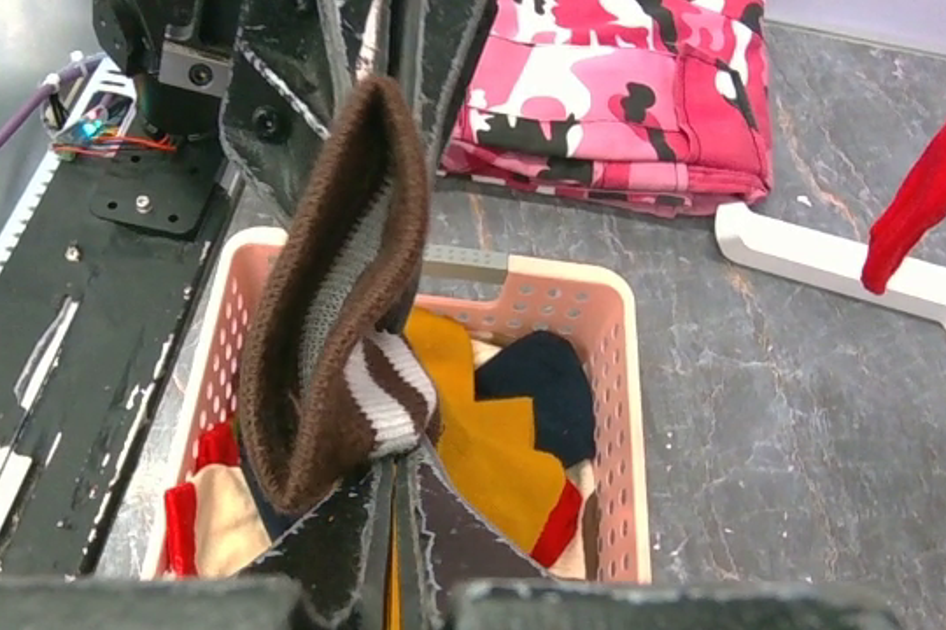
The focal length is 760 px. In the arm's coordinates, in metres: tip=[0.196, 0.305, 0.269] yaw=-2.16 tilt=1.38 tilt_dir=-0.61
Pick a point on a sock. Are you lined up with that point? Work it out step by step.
Sock: at (535, 370)
Where the gripper would land if lowered vertically: (396, 444)
Offset right in the image ≈ 0.093 m
Offset up in the image ≈ 0.133 m
Image right, in the arm's axes = (cos(yaw), sin(yaw)) = (cos(-2.16), sin(-2.16)) = (-0.556, -0.831)
Image up, in the arm's axes = (-sin(yaw), cos(yaw)) = (0.831, -0.556)
Move = offset right * image right + offset up * image up = 0.093 * (-0.556, -0.831) + 0.133 * (0.831, -0.556) = (0.059, -0.151) m
Goal = tip + move = (0.196, 0.305) + (0.059, -0.151) = (0.255, 0.154) m
Distance to move = sqrt(0.059^2 + (-0.151)^2) = 0.162 m
Lined up (within 0.02 m)? 0.162 >= 0.02, so no
